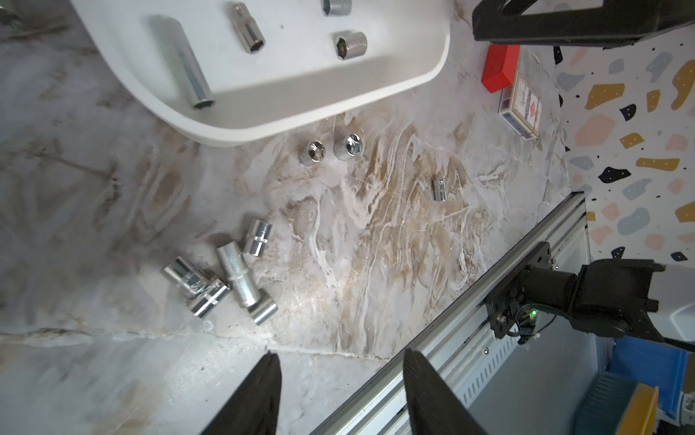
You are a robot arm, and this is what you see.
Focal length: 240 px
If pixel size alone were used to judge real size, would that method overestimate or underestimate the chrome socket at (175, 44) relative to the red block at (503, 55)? Overestimate
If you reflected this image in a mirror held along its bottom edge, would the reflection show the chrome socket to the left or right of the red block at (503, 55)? Left
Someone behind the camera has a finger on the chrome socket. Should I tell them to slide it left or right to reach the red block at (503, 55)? Right
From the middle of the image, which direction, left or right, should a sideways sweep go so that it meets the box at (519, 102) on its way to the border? Right
